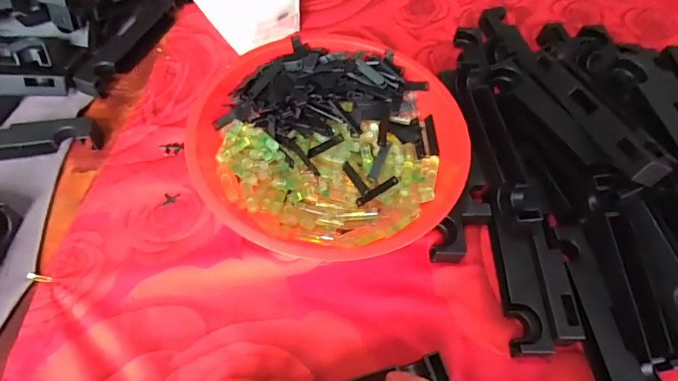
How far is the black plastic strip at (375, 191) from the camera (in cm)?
42.4
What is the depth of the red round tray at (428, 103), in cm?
43.6
